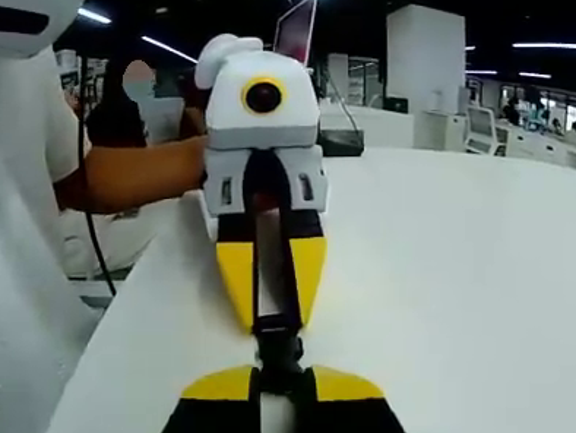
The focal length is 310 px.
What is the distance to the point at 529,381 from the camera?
0.10m

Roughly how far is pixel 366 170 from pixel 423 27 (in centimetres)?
482.6

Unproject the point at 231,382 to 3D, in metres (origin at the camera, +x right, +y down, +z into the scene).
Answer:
(-0.019, 0.054, 0.089)

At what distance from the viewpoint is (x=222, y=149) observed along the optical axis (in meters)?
0.18

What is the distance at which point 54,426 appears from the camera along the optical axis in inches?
3.08

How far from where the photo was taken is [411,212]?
0.30 m

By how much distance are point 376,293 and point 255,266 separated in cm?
7.7

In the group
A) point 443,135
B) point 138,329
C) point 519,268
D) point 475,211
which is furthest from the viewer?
point 443,135

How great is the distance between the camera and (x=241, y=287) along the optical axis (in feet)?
0.50

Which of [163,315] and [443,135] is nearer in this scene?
[163,315]

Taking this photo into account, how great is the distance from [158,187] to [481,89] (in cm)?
615.3

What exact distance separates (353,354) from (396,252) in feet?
0.38

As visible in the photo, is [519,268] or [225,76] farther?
[519,268]

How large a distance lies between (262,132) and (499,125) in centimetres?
351.6

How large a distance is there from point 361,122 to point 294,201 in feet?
6.68

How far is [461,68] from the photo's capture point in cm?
393.2

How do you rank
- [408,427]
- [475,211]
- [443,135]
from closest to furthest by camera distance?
[408,427] → [475,211] → [443,135]

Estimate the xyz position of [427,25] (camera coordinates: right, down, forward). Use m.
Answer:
(2.153, -3.016, 3.766)

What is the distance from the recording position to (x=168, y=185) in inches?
12.80

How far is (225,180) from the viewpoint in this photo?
17.5 cm

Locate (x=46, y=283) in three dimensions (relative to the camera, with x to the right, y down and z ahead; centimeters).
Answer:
(-17.0, 4.3, 16.3)

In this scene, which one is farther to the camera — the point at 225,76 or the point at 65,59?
the point at 65,59

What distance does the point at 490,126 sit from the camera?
101.58 inches
